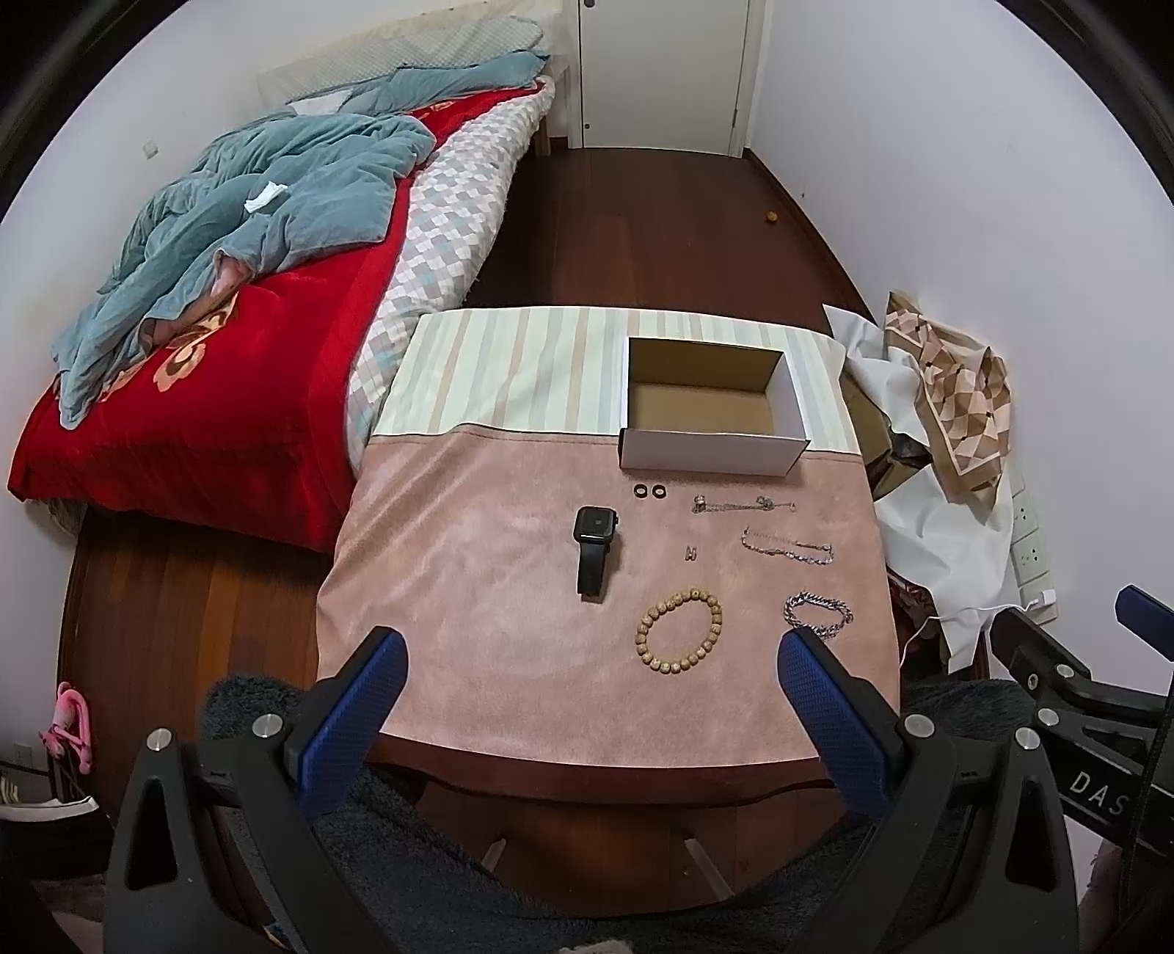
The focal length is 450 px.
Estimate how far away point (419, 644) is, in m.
0.37
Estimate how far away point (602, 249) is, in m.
1.35
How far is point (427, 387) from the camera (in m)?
0.51
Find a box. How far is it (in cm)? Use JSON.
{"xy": [698, 405], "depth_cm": 48.8}
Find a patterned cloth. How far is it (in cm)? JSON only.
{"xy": [458, 197], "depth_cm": 70.8}
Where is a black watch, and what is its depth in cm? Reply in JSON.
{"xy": [593, 521], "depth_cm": 37.9}
